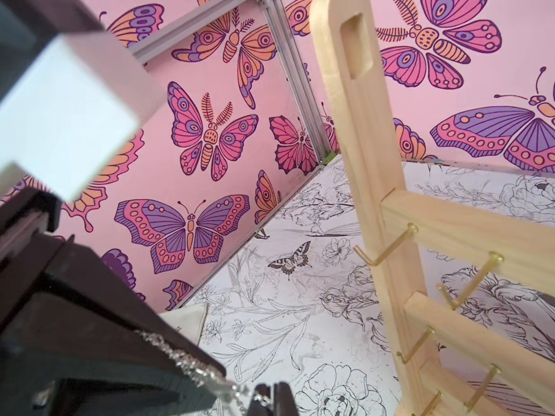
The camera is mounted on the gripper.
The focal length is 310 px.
How far into the scene is the surface at (318, 223), counting from the camera in m? Format: JSON

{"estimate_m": 0.632}

From the viewpoint of this shot, is the surface at (475, 48) under 0.3 metres away? Format: JSON

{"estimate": false}

Estimate the camera's range to the surface at (549, 384). (Unit: m) Format: JSON

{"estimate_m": 0.164}

